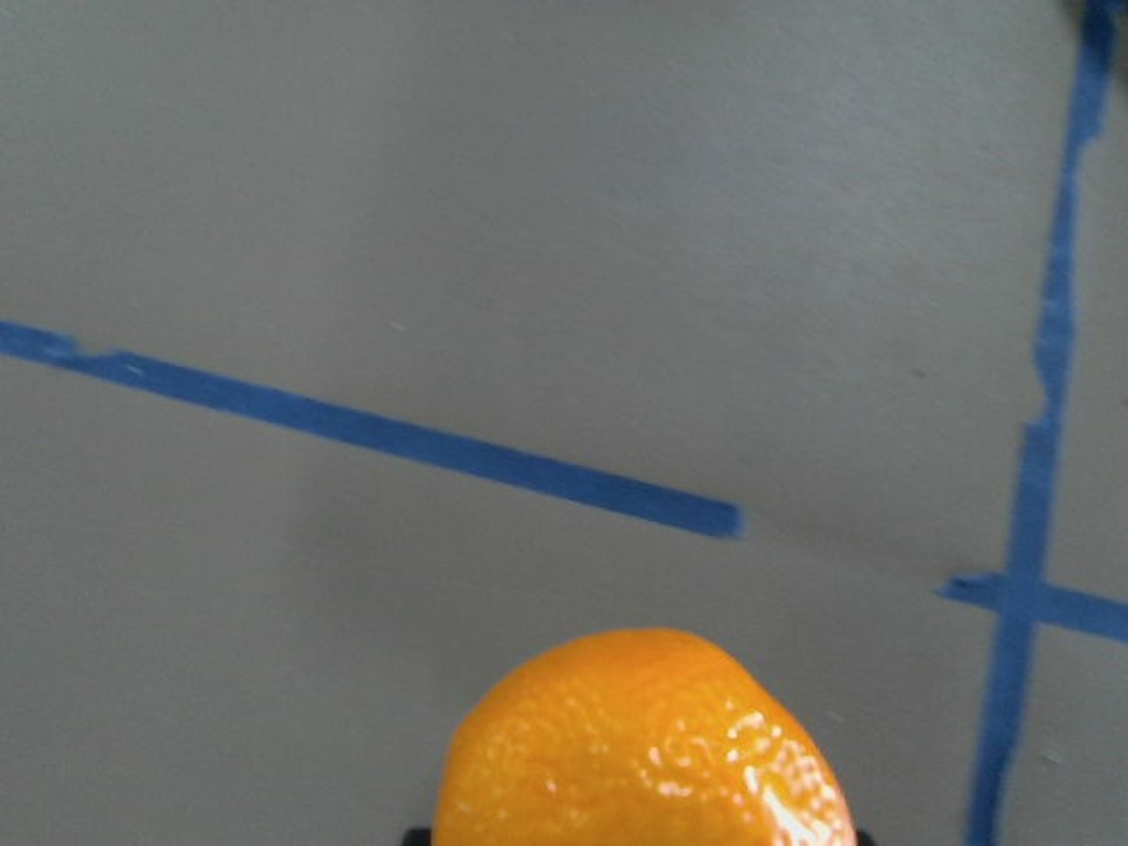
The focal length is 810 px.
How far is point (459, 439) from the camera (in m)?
0.227
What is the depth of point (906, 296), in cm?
22.7
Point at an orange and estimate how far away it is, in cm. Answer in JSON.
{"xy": [628, 739], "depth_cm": 14.2}
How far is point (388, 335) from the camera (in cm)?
23.4
